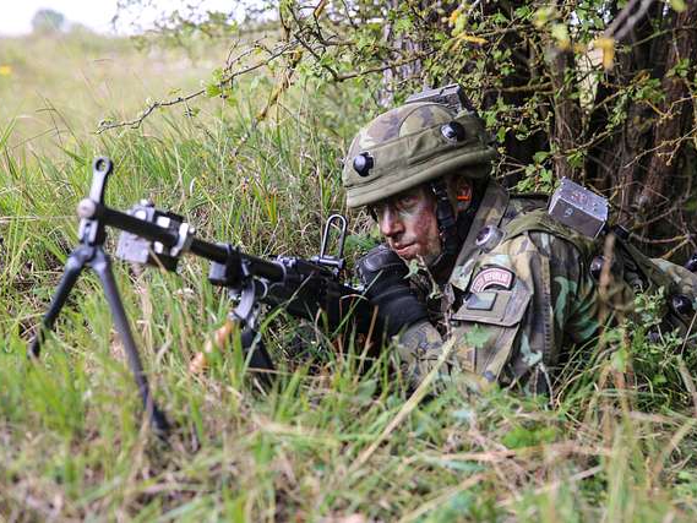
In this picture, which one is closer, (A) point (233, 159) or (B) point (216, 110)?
(A) point (233, 159)

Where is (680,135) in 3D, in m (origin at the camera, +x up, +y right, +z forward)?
(0.76, 1.99, 4.54)

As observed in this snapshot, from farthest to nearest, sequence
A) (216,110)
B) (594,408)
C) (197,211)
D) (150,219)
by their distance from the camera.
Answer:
1. (216,110)
2. (197,211)
3. (594,408)
4. (150,219)

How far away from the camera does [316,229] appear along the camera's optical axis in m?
4.10

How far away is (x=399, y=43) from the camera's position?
4325 millimetres

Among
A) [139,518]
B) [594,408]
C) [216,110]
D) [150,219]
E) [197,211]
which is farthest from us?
[216,110]

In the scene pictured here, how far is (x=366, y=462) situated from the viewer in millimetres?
2312

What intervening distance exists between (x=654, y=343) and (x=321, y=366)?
1.50m

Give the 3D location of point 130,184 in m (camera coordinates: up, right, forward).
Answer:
(0.40, -1.12, 3.93)

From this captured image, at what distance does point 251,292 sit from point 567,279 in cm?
129

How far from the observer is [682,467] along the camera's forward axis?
2740mm

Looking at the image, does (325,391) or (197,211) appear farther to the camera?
(197,211)

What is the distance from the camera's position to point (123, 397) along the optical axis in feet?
7.30

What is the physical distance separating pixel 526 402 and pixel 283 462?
96cm

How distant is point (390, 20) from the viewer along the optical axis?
146 inches

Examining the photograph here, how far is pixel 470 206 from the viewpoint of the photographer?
3.47 metres

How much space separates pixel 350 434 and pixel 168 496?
22.3 inches

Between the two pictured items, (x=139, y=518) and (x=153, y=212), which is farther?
(x=153, y=212)

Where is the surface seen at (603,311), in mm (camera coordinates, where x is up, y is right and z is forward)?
(-207, 1053, 3136)

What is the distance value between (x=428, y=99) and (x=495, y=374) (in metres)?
1.36

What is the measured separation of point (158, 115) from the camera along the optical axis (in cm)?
535

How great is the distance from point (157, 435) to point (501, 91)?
9.63 ft

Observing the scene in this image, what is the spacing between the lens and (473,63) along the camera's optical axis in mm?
4167
